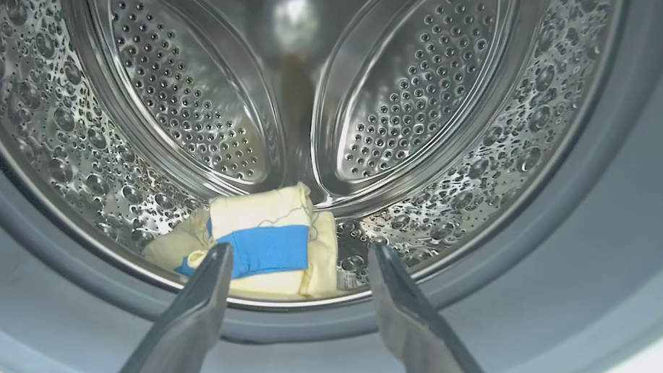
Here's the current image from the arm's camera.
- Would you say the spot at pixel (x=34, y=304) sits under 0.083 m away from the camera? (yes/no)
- no
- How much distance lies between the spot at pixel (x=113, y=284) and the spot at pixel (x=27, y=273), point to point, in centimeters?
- 4.1 cm
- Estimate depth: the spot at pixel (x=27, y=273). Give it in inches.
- 6.2 in
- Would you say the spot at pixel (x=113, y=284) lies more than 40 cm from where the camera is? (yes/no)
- no
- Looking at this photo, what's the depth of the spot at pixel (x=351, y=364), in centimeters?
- 17.5 cm
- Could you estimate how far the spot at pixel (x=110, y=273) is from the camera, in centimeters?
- 18.9 cm
